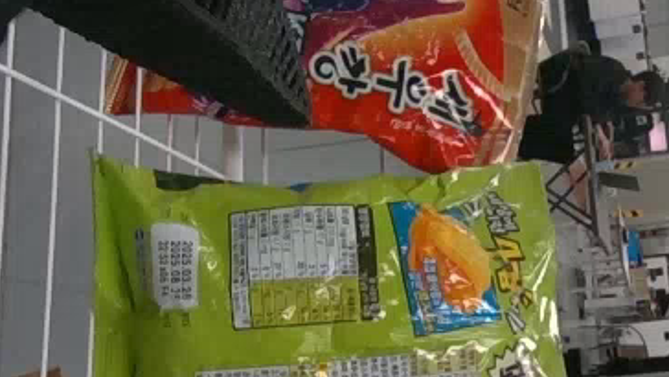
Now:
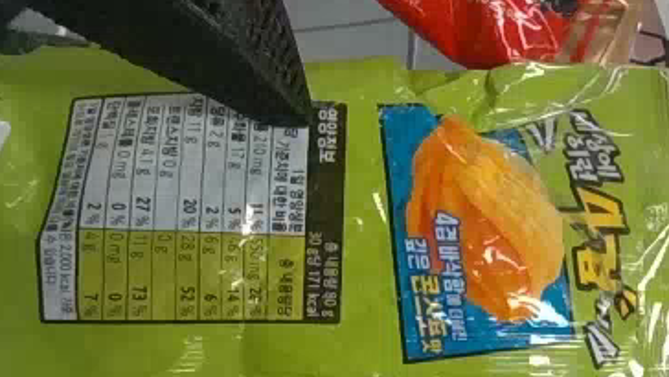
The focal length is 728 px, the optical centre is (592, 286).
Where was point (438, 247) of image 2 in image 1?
[426, 276]
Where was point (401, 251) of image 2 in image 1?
[407, 279]
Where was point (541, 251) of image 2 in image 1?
[479, 273]
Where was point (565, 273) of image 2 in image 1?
[492, 284]
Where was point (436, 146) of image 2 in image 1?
[420, 223]
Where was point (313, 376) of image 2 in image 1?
[369, 347]
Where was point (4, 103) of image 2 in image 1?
[191, 219]
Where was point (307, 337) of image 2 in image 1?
[364, 328]
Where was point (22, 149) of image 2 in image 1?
[207, 242]
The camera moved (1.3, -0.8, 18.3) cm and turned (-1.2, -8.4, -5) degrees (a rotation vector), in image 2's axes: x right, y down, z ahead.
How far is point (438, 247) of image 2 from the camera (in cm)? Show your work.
Match in image 1: (426, 276)
Lens distortion: small
With the camera's turn undone = (426, 276) rotated by (1.2, 8.4, 5) degrees = (537, 252)
Parallax in x = 537 - 438 = 99 px
Pixels from centre = 537 - 592 = -55 px
Depth = (focal length * move right - pixels from centre * move ahead) / parallax = (728 * 1.3 - (-55) * 18.3) / 99 = (946.4 - (-1006.5)) / 99 = 1952.9 / 99 = 19.7 cm
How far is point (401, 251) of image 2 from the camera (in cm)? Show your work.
Match in image 1: (407, 279)
Lens distortion: small
With the camera's turn undone = (407, 279) rotated by (1.2, 8.4, 5) degrees = (519, 253)
Parallax in x = 519 - 401 = 118 px
Pixels from centre = 519 - 592 = -73 px
Depth = (focal length * move right - pixels from centre * move ahead) / parallax = (728 * 1.3 - (-73) * 18.3) / 118 = (946.4 - (-1335.9)) / 118 = 2282.3 / 118 = 19.3 cm
